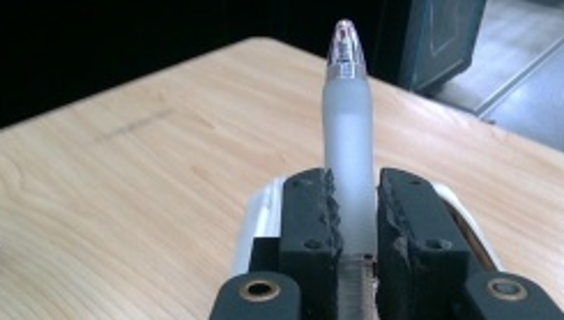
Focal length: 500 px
Check which of the surface at (509, 113) and the surface at (219, 270) is farther from the camera. Between the surface at (509, 113) and the surface at (219, 270), the object deeper in the scene is the surface at (509, 113).
Find the real distance, not the image one, between the surface at (509, 113) and the frosted white pen at (348, 118). [mm] The estimated distance from the frosted white pen at (348, 118) to the surface at (509, 113) is 1908 mm.
Is the surface at (551, 134) set back farther from the camera than the surface at (263, 307)? (Y/N) Y
Tell me how far into the scene the frosted white pen at (348, 118) sits, measured from the camera. [mm] The estimated depth of the frosted white pen at (348, 118) from the camera is 114 mm.
Is the surface at (54, 206) nearer the camera than the surface at (427, 40), or is it the reverse? Weighing the surface at (54, 206) against the surface at (427, 40) for camera distance, the nearer is the surface at (54, 206).
